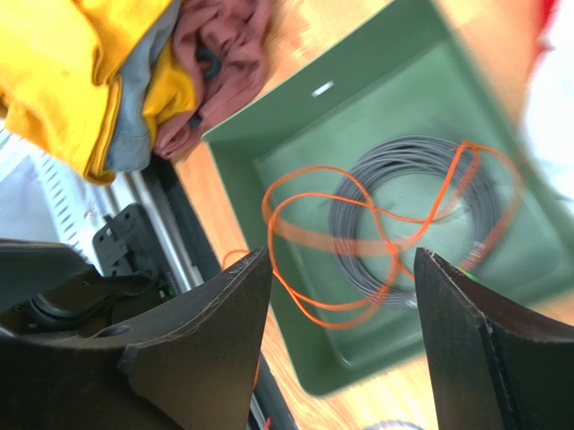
**The grey coil @ (411, 154) must be brought in line with the gripper. Does it move left or right in the image? Format: JSON**
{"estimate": "left"}

**Does a forward move of 0.09 m take the gripper's fingertips past the green tray @ (403, 84)? Format: JSON**
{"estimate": false}

**The direction from the green tray @ (403, 84) to the grey coil @ (411, 154) in the image: down or up? Format: JSON**
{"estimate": "down"}

**Name the horizontal side of the green tray @ (403, 84), as seen in the picture, where the gripper is. Format: JSON**
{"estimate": "left"}

